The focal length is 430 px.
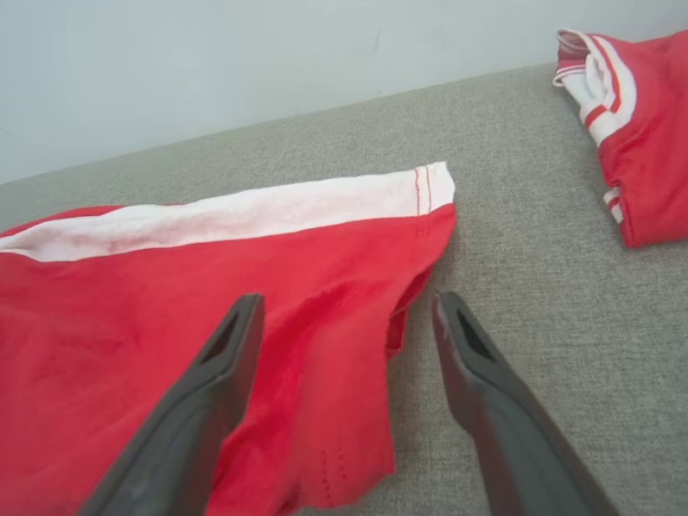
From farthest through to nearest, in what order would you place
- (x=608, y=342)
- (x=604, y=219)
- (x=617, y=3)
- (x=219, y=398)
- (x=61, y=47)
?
(x=61, y=47)
(x=617, y=3)
(x=604, y=219)
(x=608, y=342)
(x=219, y=398)

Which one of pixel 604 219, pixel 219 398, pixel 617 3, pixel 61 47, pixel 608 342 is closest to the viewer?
pixel 219 398

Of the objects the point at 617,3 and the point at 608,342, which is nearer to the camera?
the point at 608,342

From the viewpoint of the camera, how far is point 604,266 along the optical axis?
0.142 m

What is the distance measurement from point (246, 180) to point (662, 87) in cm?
20.2

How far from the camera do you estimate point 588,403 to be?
0.377 ft

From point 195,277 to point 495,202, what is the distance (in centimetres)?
13.3

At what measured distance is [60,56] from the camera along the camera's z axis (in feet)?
1.543

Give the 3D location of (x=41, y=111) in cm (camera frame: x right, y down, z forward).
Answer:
(-36.4, -17.6, 52.3)

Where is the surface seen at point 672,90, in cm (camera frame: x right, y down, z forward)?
(13.5, -6.9, 16.8)

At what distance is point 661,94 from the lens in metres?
0.167

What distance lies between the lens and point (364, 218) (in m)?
0.184

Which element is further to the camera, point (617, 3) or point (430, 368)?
point (617, 3)

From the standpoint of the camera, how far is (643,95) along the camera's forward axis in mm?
172

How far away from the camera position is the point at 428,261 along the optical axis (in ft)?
0.495

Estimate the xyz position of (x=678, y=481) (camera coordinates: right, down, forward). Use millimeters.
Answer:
(81, 55, 98)

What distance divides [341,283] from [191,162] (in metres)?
0.175

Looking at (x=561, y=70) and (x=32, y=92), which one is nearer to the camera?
(x=561, y=70)

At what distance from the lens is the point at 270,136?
0.278 meters

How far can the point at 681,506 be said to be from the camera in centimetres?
9.5

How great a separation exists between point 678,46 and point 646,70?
0.069 feet

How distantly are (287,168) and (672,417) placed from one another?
0.655ft

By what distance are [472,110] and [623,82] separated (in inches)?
3.04
